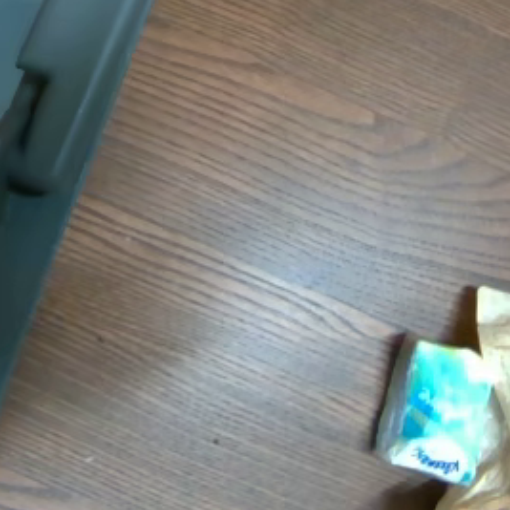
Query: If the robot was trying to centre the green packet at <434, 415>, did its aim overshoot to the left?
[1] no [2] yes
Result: 2
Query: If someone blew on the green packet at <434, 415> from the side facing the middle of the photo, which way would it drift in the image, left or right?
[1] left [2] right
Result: 2
